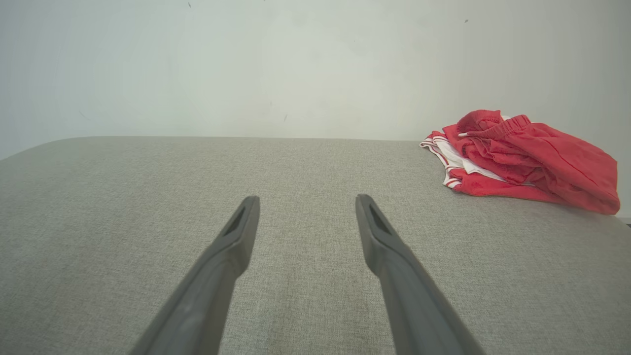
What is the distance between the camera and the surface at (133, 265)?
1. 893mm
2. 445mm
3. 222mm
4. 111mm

3

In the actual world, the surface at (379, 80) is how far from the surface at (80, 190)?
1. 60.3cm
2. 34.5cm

1

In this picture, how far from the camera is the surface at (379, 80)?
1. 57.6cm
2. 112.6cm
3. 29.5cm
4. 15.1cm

1

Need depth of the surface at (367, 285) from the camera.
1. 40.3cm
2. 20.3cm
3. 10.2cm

2

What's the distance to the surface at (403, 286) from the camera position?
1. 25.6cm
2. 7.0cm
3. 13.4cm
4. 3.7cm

2

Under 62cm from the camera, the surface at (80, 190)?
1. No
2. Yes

2

